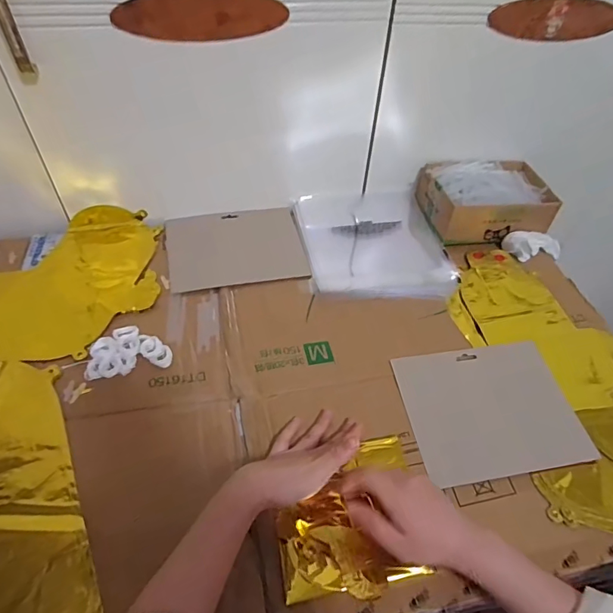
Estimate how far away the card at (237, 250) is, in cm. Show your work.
Endpoints: (167, 258), (302, 241)
True size ≈ 20.1 cm
Size in pixels = sqrt((302 - 167)^2 + (258 - 241)^2) = 136 px
Focal length ≈ 460 px
Depth = focal length * true size / size in pixels = 460 * 20.1 / 136 = 68.0 cm
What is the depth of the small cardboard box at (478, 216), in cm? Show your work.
Endpoints: (417, 204), (561, 202)
True size ≈ 22.8 cm
Size in pixels = sqrt((561 - 417)^2 + (204 - 202)^2) = 144 px
Depth = focal length * true size / size in pixels = 460 * 22.8 / 144 = 72.8 cm
